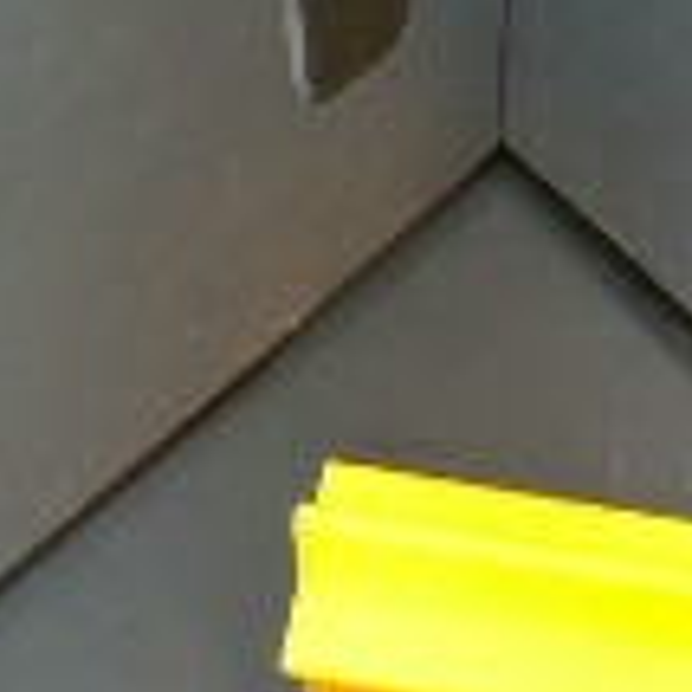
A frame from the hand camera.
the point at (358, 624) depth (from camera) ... 28 centimeters
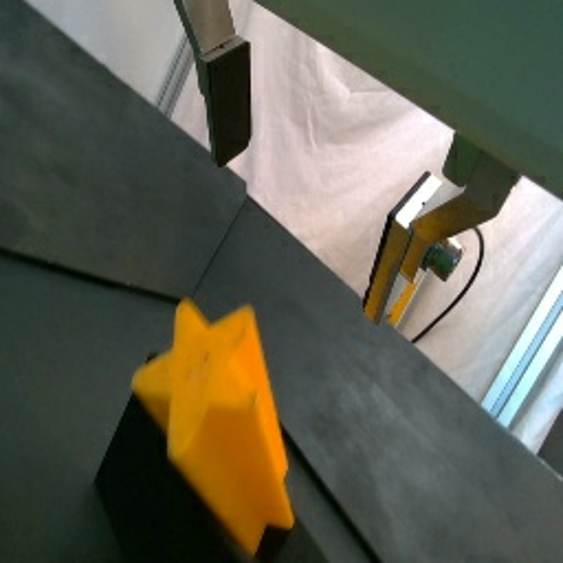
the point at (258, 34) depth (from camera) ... 86 centimeters
